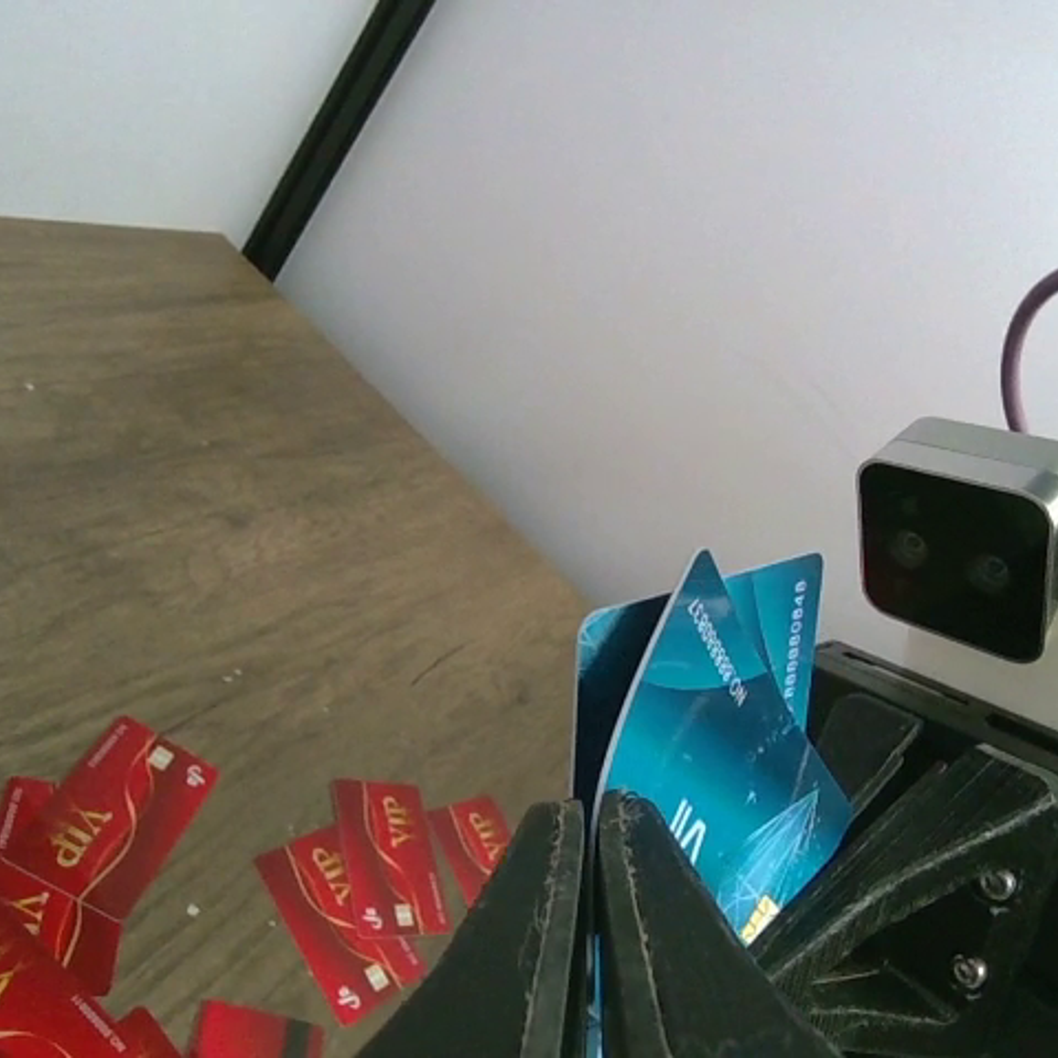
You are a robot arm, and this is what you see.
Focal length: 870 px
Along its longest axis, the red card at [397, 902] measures 81mm.
